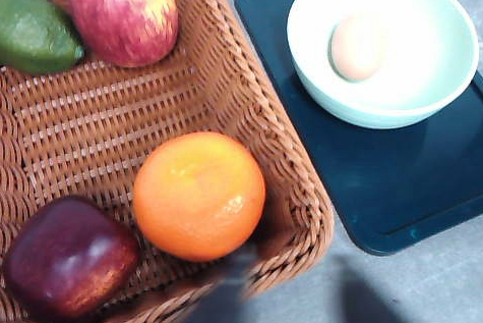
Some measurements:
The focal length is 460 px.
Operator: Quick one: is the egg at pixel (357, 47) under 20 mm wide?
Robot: No.
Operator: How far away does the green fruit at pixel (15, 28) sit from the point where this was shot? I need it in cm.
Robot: 30.3 cm.
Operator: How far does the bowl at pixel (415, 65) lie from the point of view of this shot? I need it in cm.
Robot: The bowl at pixel (415, 65) sits about 37.3 cm away.
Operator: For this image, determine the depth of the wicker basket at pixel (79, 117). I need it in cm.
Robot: Estimated at 33.3 cm.
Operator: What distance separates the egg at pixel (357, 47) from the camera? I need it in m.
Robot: 0.379 m.
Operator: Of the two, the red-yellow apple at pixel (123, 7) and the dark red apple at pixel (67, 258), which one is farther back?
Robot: The red-yellow apple is the farther one.
